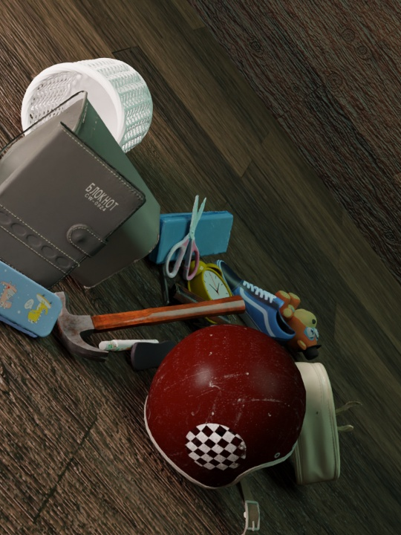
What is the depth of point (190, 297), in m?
1.285
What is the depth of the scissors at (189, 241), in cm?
130.7
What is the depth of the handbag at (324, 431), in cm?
124.5
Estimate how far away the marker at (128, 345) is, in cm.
108.6
